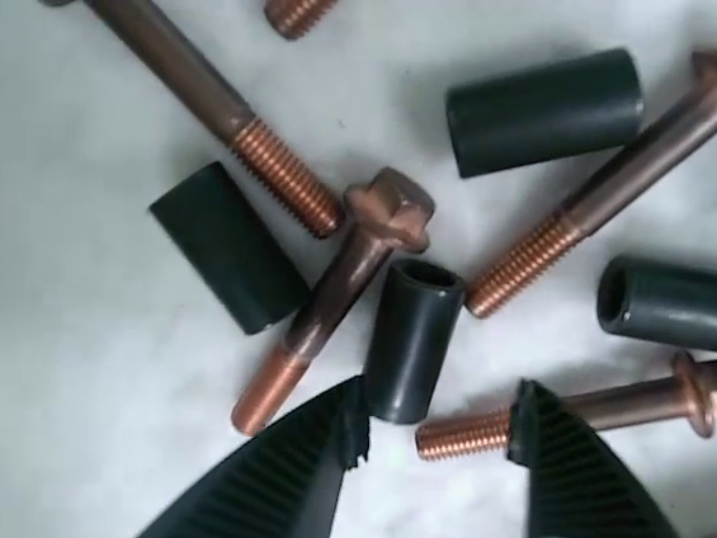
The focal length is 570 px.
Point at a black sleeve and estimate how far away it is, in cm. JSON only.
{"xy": [411, 340], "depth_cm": 12.7}
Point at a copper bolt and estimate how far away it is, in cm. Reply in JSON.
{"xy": [590, 409], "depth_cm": 13.6}
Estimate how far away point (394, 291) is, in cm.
12.7
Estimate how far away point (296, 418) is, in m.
0.115
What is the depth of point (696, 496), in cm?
16.2
